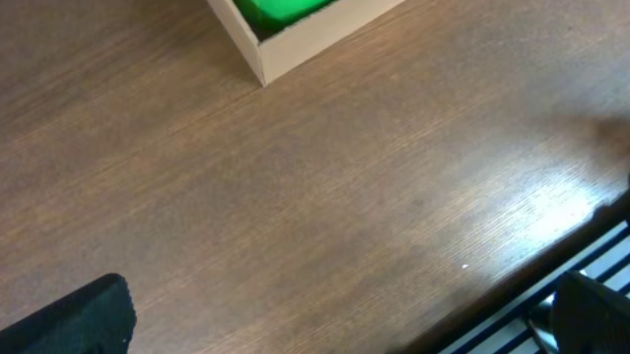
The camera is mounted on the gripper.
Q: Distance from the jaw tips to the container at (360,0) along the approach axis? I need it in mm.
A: 251mm.
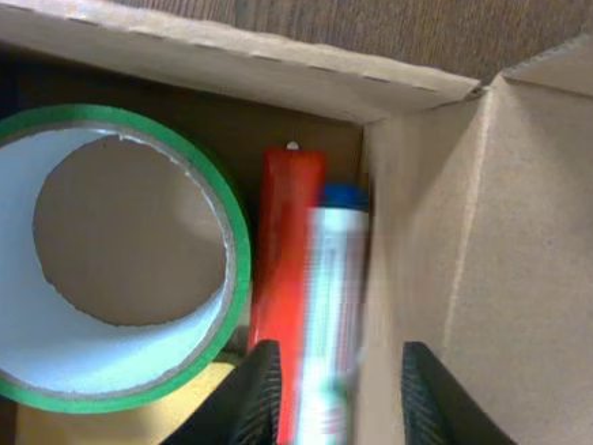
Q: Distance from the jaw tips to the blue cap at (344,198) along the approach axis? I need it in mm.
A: 70mm.
